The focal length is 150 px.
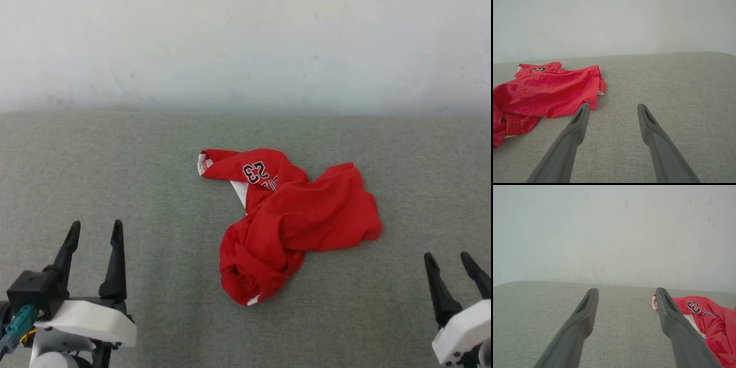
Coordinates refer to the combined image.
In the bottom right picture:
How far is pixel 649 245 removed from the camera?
0.53 m

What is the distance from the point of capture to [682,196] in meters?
0.43

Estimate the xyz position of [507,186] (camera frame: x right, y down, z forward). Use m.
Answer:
(-0.345, -0.290, 0.493)

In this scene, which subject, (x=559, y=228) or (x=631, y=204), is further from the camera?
(x=559, y=228)

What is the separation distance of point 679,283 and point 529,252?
60.9 cm

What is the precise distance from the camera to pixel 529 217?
0.54 m

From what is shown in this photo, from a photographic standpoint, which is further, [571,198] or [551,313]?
[571,198]

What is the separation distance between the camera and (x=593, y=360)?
0.788 feet

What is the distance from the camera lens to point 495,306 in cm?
37.4

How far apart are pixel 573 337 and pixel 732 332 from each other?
0.24 meters

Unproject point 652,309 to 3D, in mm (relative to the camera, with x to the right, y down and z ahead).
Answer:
(90, 78, 349)

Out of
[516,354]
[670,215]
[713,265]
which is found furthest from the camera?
[713,265]

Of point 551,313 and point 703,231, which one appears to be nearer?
point 551,313

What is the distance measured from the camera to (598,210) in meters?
0.49

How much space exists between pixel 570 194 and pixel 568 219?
0.08 m

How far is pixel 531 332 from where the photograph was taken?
0.30m

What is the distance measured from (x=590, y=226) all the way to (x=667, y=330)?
502 millimetres

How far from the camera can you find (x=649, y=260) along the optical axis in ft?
1.83

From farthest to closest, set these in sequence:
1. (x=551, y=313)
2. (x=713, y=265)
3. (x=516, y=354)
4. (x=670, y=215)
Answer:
(x=713, y=265) > (x=670, y=215) > (x=551, y=313) > (x=516, y=354)

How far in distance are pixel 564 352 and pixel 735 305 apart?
458 mm

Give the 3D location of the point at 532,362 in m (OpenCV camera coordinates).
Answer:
(-0.124, 0.130, 0.242)

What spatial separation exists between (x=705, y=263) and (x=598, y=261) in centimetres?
41.7

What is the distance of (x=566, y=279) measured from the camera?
646 millimetres
